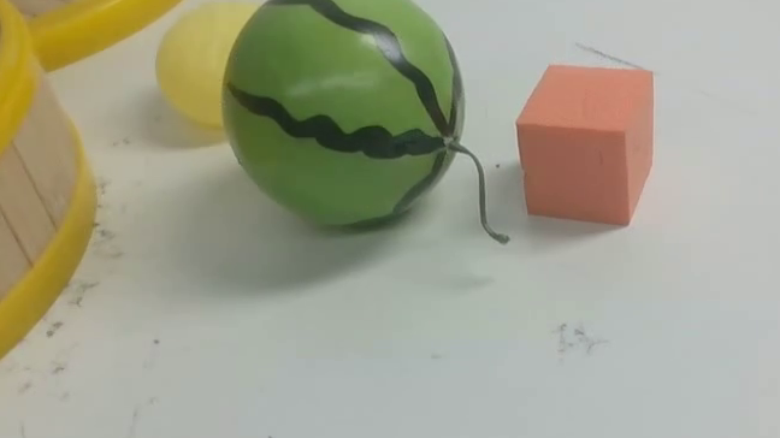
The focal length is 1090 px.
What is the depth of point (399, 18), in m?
0.329
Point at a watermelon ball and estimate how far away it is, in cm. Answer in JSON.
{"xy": [342, 83], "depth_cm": 31.7}
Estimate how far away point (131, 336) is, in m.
0.344
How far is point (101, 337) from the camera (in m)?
0.347
